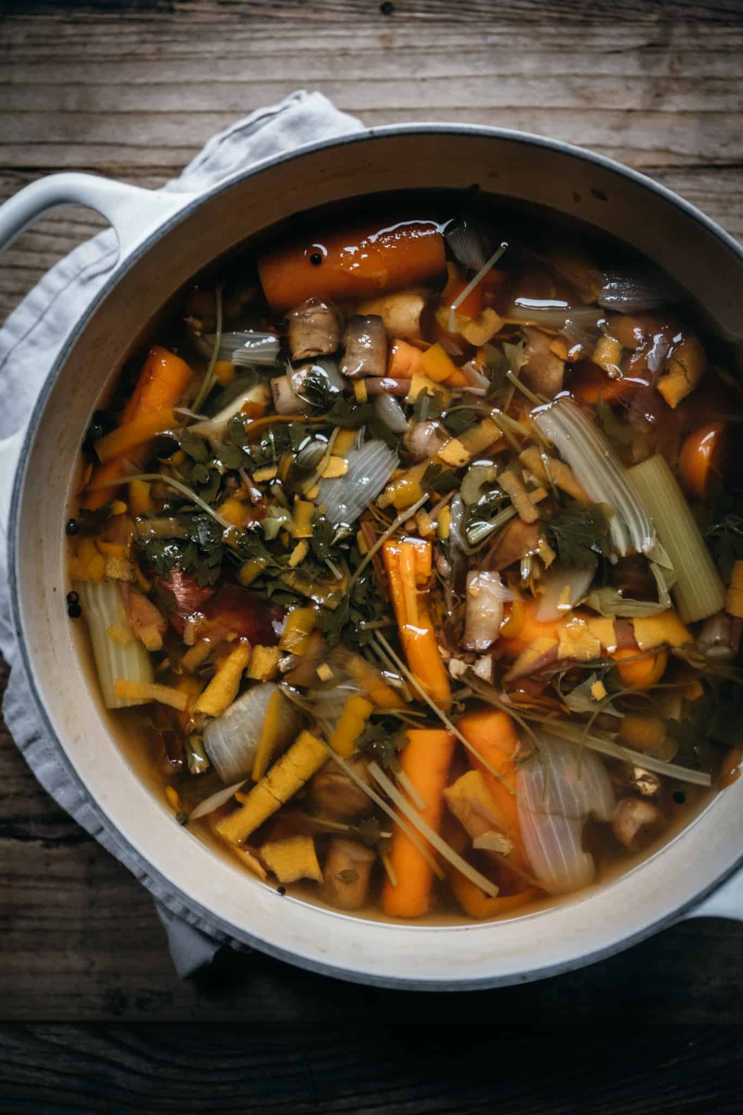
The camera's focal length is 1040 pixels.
> Length of the straight line joining the translucent onion piece located at [562, 812] and the leek piece located at [681, 541]?
approx. 10.2 centimetres
> How far away does the carrot piece located at [402, 849] sit from the point where this was shot?
approx. 36.2 centimetres
> Please report the distance between the lens and the translucent onion piece located at [562, 812].
approx. 36.0 centimetres
> Give the depth of the leek piece located at [681, 541] relative to the camera.
approx. 35.7 centimetres
> What depth would a depth sensor at the camera report for the spot at pixel [359, 483]?
approx. 35.6 centimetres
